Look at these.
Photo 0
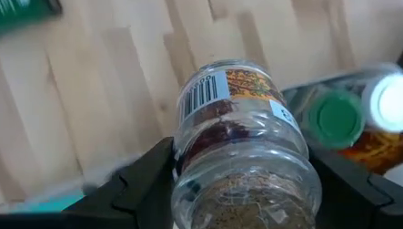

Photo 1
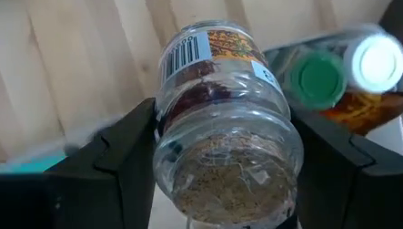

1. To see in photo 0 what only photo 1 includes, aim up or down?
down
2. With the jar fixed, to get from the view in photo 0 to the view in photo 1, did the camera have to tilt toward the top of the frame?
no
